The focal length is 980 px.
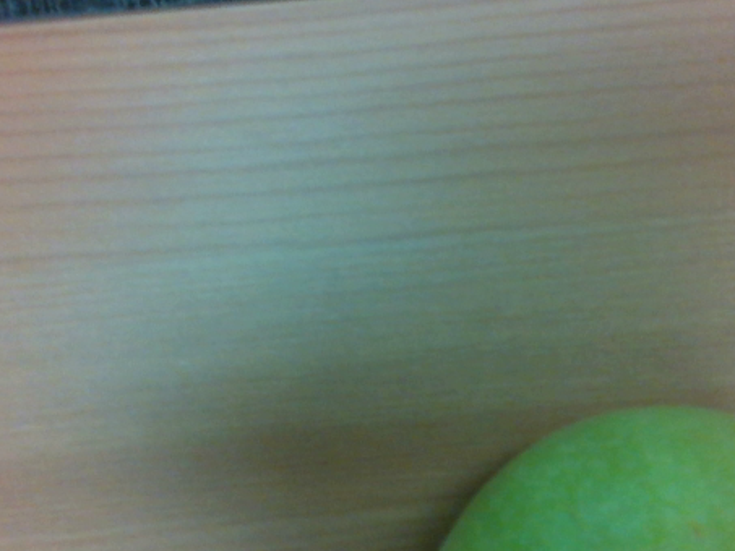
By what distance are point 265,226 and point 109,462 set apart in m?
0.041

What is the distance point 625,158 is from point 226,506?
2.96 inches

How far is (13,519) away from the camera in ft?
0.471

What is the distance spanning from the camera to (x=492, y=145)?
0.136m

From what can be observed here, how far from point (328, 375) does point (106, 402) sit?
32 mm

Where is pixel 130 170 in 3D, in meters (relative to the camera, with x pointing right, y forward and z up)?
(-0.033, 0.138, 0.014)

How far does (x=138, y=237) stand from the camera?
0.455ft

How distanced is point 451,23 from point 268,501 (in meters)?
0.072

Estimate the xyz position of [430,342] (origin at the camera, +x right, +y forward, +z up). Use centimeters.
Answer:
(0.9, 13.9, -1.0)

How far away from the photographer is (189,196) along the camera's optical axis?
0.452 feet

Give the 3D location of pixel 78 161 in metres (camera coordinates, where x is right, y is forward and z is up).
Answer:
(-0.040, 0.138, 0.016)

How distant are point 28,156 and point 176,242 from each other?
23 mm

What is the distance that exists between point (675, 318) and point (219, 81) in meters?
0.072

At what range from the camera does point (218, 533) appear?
14.3 centimetres

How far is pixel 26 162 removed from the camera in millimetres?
138

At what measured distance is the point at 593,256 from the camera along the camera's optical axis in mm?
137

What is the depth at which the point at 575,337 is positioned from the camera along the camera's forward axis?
0.139 metres

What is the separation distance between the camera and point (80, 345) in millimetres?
141
